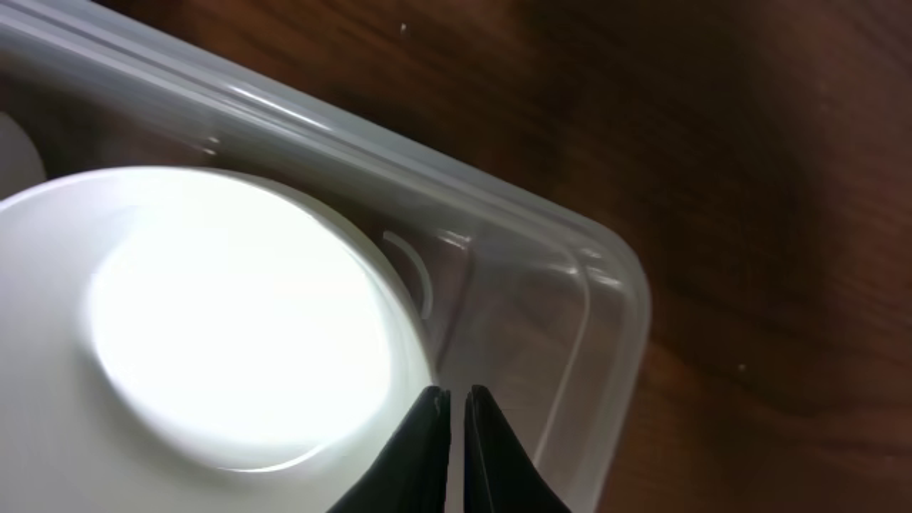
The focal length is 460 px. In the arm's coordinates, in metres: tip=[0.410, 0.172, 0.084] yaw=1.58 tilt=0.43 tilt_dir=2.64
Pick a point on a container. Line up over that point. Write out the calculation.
Container: at (121, 99)
Where the gripper would land: (400, 328)
Gap right in the image ≈ -0.096 m
Gap up in the image ≈ 0.083 m
Image right, in the arm's axes = (cos(yaw), sin(yaw)) = (cos(1.58), sin(1.58)) = (-0.009, 1.000)
Image up, in the arm's axes = (-sin(yaw), cos(yaw)) = (-1.000, -0.009)
Move = gap right × image right + gap up × image up = -0.096 × (-0.009, 1.000) + 0.083 × (-1.000, -0.009) = (-0.082, -0.097) m
Target = tip + move = (0.410, 0.172) + (-0.082, -0.097) = (0.328, 0.075) m
Distance to move = √((-0.082)² + (-0.097)²) = 0.127 m
Lined up already (within 0.02 m)? 0.127 ≥ 0.02, so no
